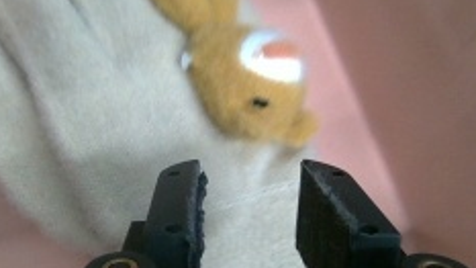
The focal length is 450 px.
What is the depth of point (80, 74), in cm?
12.9
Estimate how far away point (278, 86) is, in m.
0.137
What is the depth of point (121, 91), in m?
0.131
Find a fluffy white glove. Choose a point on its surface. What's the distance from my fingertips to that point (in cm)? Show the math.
Where the fingertips would meet: pixel (250, 199), depth: about 11.4 cm
Fluffy white glove: pixel (66, 82), depth: about 12.8 cm
Forward = object depth - fingertip depth = 12.8 - 11.4 = 1.4 cm
Right of the fingertips: about -5.2 cm
Down from the fingertips: about -3.3 cm
Total distance = sqrt(forward^2 + right^2 + down^2) = sqrt(1.4^2 + (-5.2)^2 + (-3.3)^2) = 6.3 cm
